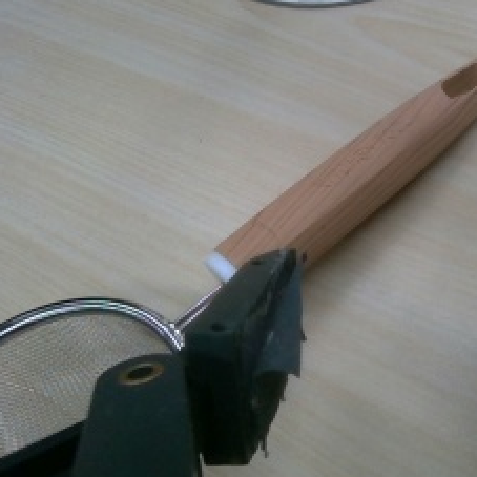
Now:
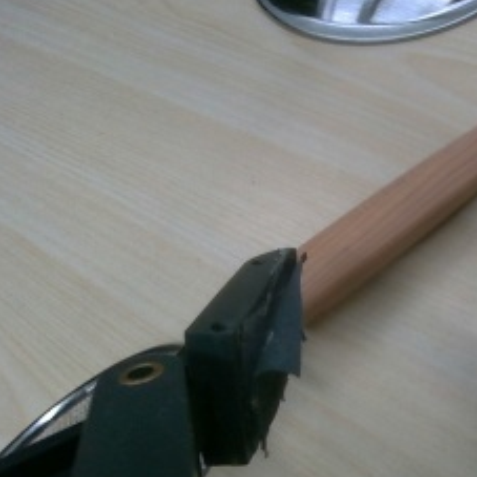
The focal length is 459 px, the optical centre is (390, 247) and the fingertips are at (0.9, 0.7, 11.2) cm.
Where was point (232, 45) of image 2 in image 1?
[180, 8]
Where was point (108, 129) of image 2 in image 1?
[50, 91]
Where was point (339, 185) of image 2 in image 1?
[289, 143]
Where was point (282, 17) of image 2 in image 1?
out of view
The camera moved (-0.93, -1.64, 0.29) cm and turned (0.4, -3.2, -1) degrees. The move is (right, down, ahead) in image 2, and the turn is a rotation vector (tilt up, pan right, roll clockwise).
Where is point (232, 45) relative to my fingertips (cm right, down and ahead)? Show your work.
Same point in image 1: (180, 8)
Lens distortion: small
With the camera's turn undone = (180, 8) rotated by (-0.4, 3.2, 1) degrees = (215, 14)
Parallax in y = 14 - 45 = -31 px
Pixels from centre = 14 - 247 = -233 px
Depth = (focal length * move down - pixels from centre * move ahead) / parallax = (459 * (-1.64) - (-233) * 0.29) / (-31) = (-752.76 - (-67.57)) / (-31) = -685.19 / (-31) = 22.1 cm
Right of the camera = (x - centre x) * depth / focal length = (232 - 390) * 22.1 / 459 = -7.6 cm
Down from the camera = (y - centre y) * depth / focal length = (45 - 247) * 22.1 / 459 = -9.7 cm
Offset = (right, down, depth) - fingertips = (-7.6, -9.7, 22.1) - (0.9, 0.7, 11.2) = (-8.5, -10.4, 10.9) cm
Would closing now pinch that exact spot? no
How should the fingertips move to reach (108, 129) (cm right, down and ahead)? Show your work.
Same point in image 1: (50, 91)
Lens distortion: small
With the camera's turn undone = (50, 91) rotated by (-0.4, 3.2, 1) degrees = (91, 95)
Parallax in y = 95 - 129 = -34 px
Pixels from centre = 95 - 247 = -152 px
Depth = (focal length * move down - pixels from centre * move ahead) / parallax = (459 * (-1.64) - (-152) * 0.29) / (-34) = (-752.76 - (-44.08)) / (-34) = -708.68 / (-34) = 20.8 cm
Right of the camera: about -12.9 cm
Down from the camera: about -5.5 cm
Offset = (right, down, depth) - fingertips = (-12.9, -5.5, 20.8) - (0.9, 0.7, 11.2) = (-13.8, -6.2, 9.6) cm
Would closing now pinch that exact spot? no
